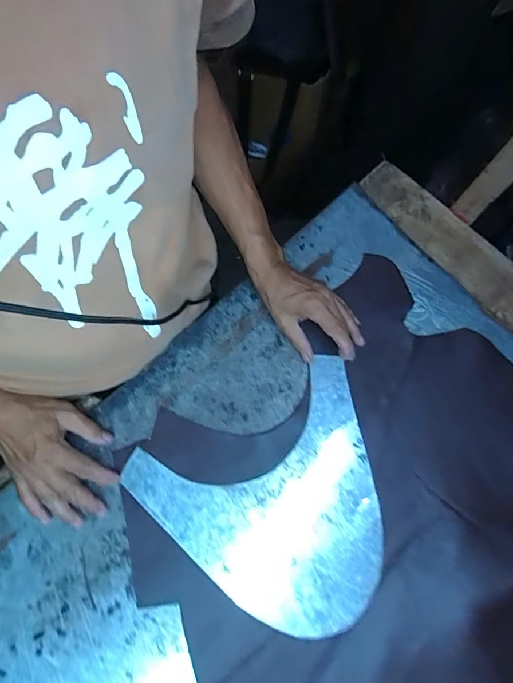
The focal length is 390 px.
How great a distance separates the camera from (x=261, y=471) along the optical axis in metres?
0.466

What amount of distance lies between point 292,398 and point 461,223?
0.356 metres

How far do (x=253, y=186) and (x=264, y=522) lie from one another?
0.390 meters

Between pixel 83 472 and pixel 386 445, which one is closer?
pixel 83 472

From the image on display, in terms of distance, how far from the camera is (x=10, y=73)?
16.4 centimetres

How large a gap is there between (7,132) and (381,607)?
53.5 cm

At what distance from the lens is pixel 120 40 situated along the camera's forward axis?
0.191m

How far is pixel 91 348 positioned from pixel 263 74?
42.23 inches

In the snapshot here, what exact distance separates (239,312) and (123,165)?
0.293m

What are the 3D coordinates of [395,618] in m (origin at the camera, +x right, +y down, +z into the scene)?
(0.154, 0.307, 0.426)

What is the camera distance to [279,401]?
48.9 centimetres

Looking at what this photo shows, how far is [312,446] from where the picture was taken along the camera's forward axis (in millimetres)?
474

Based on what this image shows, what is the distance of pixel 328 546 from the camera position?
44.5 centimetres

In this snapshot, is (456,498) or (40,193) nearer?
(40,193)

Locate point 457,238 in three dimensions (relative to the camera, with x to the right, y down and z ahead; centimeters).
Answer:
(29.1, -14.9, 55.8)

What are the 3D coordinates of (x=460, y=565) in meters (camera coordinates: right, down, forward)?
(0.230, 0.253, 0.435)

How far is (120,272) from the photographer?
0.310 metres

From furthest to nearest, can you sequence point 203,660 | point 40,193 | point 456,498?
point 456,498 > point 203,660 > point 40,193

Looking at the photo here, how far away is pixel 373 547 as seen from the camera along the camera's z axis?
0.445 m

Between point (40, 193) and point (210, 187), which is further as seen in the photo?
point (210, 187)

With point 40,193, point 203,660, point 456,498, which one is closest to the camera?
point 40,193

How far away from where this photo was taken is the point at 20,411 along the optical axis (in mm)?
406

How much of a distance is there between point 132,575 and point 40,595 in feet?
0.321
